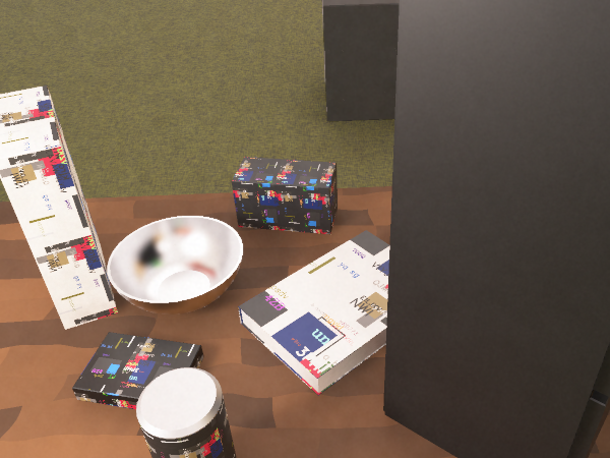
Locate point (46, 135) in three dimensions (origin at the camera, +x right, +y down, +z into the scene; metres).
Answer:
(-0.250, -0.090, 0.612)

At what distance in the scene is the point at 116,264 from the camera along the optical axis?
73.7 cm

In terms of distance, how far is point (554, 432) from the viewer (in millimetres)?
461

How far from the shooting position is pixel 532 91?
1.090ft

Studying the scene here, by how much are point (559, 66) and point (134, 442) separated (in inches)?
19.71

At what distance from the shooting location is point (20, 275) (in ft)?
2.628

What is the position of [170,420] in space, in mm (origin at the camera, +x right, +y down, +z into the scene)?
(-101, 144, 470)

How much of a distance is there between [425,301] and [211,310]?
0.326m

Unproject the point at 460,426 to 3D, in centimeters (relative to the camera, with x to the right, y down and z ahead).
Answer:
(13.6, 17.4, 53.5)

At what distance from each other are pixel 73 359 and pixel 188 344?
0.130m

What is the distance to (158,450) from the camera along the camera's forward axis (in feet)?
1.570

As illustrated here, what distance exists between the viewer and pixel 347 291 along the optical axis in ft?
2.306

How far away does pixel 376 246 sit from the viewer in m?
0.762

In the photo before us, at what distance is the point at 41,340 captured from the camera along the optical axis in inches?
27.96

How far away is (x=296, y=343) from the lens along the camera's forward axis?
646 millimetres
